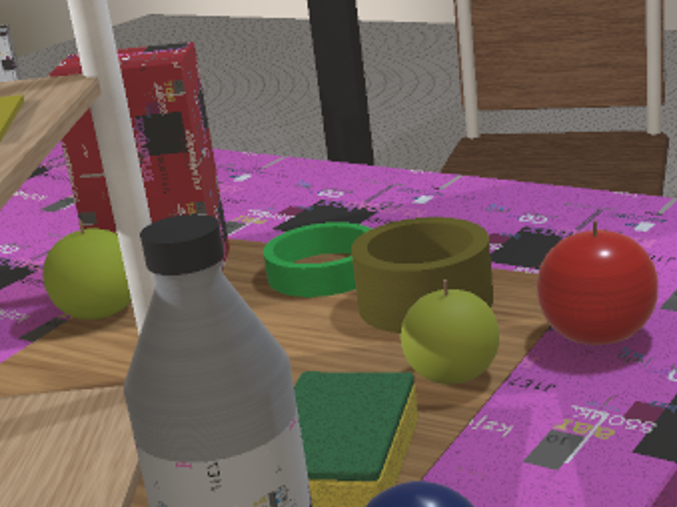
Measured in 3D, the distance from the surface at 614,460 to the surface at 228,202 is 562 mm.
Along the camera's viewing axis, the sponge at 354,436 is 635 mm out.
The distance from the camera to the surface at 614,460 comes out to 640 mm.
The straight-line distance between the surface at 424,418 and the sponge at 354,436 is 82 mm.
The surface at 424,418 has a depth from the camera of 705 mm.
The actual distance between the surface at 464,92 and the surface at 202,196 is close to 1647 mm.
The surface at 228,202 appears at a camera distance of 1114 mm.
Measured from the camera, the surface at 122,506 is 642 mm away.
